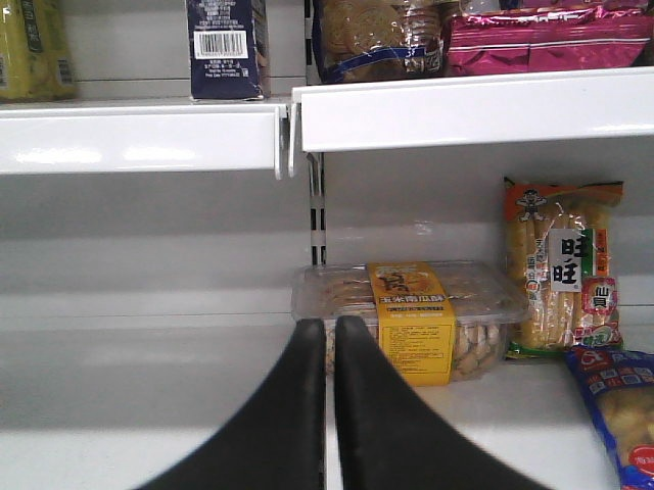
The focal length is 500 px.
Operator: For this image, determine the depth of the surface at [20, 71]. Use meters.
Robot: 0.469 meters
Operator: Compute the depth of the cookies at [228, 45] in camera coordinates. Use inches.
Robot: 11.9 inches
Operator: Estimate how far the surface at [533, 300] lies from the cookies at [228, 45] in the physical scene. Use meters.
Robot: 0.430 meters
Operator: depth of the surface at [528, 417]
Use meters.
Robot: 0.475 meters
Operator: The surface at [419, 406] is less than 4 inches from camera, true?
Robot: yes
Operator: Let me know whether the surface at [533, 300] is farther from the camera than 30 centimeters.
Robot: yes
